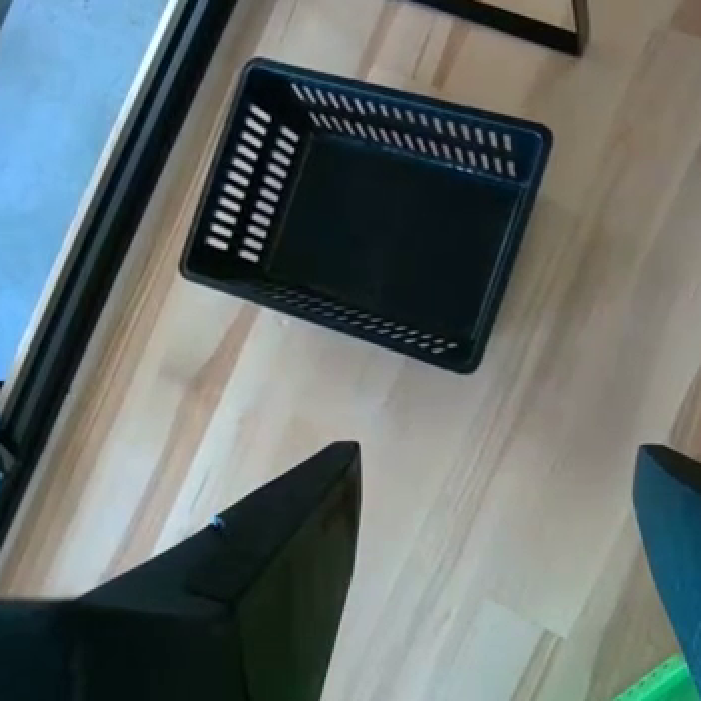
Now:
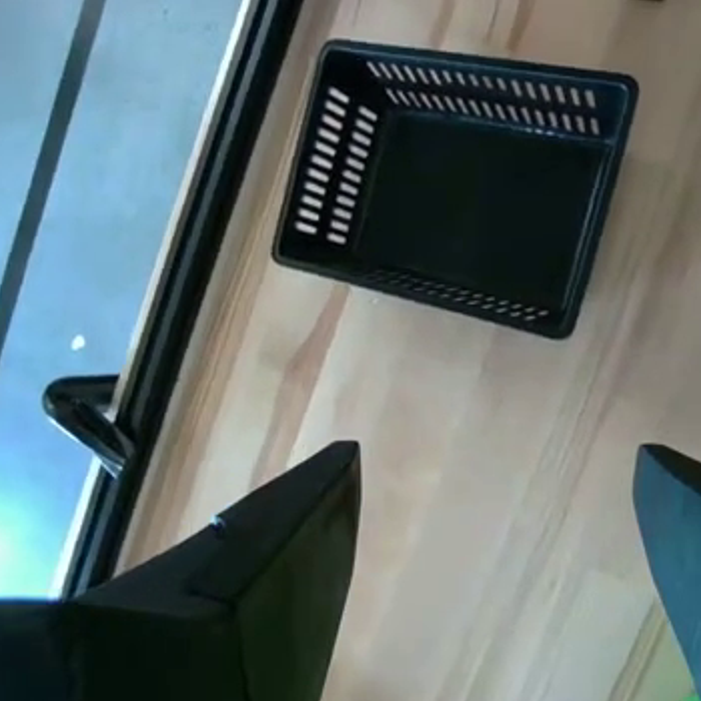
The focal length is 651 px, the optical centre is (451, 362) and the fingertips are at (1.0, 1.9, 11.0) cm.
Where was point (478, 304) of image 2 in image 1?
[387, 333]
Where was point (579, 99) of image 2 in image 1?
[497, 142]
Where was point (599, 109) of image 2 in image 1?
[515, 153]
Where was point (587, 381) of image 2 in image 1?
[490, 417]
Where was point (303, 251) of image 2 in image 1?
[213, 267]
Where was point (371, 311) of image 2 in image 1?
[280, 333]
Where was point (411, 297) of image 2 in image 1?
[321, 322]
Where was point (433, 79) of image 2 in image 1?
[357, 107]
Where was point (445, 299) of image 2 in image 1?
[355, 326]
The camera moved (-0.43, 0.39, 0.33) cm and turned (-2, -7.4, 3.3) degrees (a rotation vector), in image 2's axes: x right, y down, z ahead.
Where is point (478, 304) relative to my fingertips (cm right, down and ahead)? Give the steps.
Same point in image 1: (387, 333)
Lens distortion: small
Without the rotation = (387, 333) rotated by (2, 7.4, -3.3) degrees = (469, 312)
Parallax in x = 469 - 478 = -9 px, too small to triangulate
Estimated depth ≈ 30.3 cm
Right of the camera = (x - centre x) × depth / focal length = (478 - 451) × 30.3 / 651 = 1.3 cm
Down from the camera = (y - centre y) × depth / focal length = (304 - 362) × 30.3 / 651 = -2.7 cm
From the fingertips = (right, down, depth) - fingertips = (1.3, -2.7, 30.3) - (1.0, 1.9, 11.0) = (0.3, -4.6, 19.3) cm
Between the fingers? no
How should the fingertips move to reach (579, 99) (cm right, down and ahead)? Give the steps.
Same point in image 1: (497, 142)
Lens distortion: small
Without the rotation = (497, 142) rotated by (2, 7.4, -3.3) degrees = (570, 108)
Parallax in x = 570 - 579 = -9 px, too small to triangulate
Estimated depth ≈ 29.0 cm
Right of the camera = (x - centre x) × depth / focal length = (579 - 451) × 29.0 / 651 = 5.7 cm
Down from the camera = (y - centre y) × depth / focal length = (99 - 362) × 29.0 / 651 = -11.7 cm
From the fingertips = (right, down, depth) - fingertips = (5.7, -11.7, 29.0) - (1.0, 1.9, 11.0) = (4.7, -13.6, 18.0) cm
Between the fingers? no
